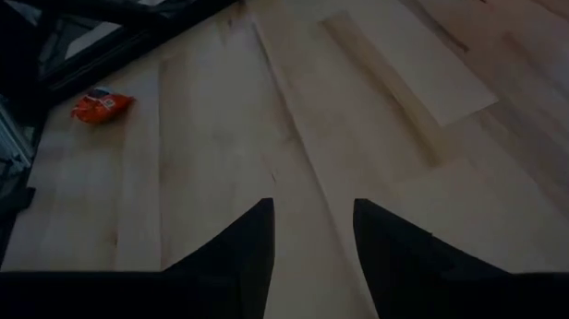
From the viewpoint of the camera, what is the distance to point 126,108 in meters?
0.370

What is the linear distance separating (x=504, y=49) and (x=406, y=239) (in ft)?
0.713

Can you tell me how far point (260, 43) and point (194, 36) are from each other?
117 mm

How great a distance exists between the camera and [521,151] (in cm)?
17.6

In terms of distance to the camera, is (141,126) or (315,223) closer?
(315,223)

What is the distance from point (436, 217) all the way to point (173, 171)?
8.75 inches

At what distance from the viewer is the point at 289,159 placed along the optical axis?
0.238 m

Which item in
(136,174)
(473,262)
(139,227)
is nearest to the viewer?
(473,262)

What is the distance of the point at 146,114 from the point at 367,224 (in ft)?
1.058

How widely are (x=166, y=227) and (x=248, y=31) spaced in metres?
0.237

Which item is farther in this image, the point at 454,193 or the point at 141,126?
the point at 141,126

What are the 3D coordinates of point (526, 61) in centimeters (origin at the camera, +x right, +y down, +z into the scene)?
(16.8, -6.8, 20.4)

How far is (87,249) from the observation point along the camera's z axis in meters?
0.273

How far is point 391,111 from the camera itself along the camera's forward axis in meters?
0.225

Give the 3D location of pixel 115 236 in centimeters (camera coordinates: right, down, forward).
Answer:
(-15.1, 6.9, 26.8)

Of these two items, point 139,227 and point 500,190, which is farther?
point 139,227

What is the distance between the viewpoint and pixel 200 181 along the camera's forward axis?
26.2 cm

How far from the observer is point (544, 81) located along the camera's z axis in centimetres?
19.2

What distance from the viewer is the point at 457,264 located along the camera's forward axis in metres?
0.060

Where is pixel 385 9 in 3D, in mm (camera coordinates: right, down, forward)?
(96, -143, 283)

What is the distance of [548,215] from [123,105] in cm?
40.1

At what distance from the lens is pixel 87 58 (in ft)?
1.455

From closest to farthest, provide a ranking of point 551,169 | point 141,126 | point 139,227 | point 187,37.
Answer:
point 551,169 < point 139,227 < point 141,126 < point 187,37
